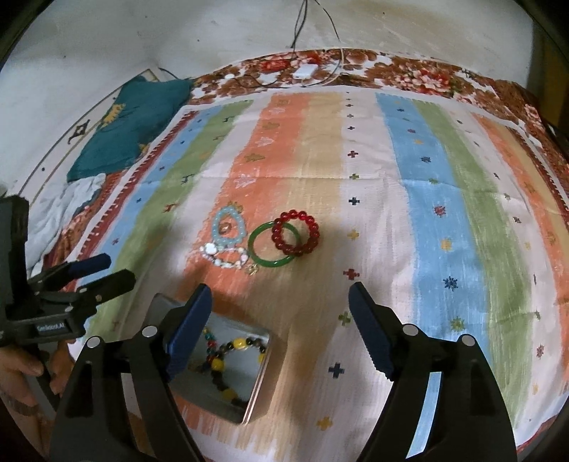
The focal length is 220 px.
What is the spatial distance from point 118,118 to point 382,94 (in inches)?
38.55

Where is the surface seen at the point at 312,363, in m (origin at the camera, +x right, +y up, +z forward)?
(0.029, -0.134, 0.194)

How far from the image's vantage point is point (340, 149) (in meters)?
0.385

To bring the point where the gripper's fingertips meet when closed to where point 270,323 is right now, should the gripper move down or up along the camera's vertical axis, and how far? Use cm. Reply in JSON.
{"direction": "down", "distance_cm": 6.6}

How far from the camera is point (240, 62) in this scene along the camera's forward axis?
0.796 metres

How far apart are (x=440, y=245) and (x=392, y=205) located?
9.2 centimetres

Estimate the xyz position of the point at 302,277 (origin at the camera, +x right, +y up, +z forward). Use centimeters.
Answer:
(2.3, -5.3, 25.8)

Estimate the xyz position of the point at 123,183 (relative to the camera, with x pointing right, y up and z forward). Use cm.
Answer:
(-47.0, 14.6, 50.3)

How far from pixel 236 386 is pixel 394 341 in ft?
0.660

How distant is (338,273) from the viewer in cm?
25.2

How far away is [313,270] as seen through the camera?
0.261 meters

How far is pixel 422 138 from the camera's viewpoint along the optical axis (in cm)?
36.9

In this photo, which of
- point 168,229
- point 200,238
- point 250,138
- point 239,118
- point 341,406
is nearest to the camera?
point 341,406

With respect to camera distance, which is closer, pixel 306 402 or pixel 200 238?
pixel 306 402

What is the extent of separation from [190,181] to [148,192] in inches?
4.79

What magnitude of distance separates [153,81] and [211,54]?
358mm

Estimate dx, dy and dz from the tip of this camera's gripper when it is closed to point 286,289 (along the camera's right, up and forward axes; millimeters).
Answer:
(3, -31, 123)

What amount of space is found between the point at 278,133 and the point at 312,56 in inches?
23.16

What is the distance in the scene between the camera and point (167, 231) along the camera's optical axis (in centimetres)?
34.6

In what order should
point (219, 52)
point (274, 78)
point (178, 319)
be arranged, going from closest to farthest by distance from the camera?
1. point (178, 319)
2. point (274, 78)
3. point (219, 52)

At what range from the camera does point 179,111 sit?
0.699m

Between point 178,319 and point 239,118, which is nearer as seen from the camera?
point 178,319

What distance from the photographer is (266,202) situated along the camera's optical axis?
1.119 feet

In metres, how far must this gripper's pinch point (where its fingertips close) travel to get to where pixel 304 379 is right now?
0.126

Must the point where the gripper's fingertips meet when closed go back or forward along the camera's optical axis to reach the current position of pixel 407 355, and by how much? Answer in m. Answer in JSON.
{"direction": "back", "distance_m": 0.070}

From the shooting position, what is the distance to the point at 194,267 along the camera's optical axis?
0.962 feet

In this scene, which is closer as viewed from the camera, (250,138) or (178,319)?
(178,319)
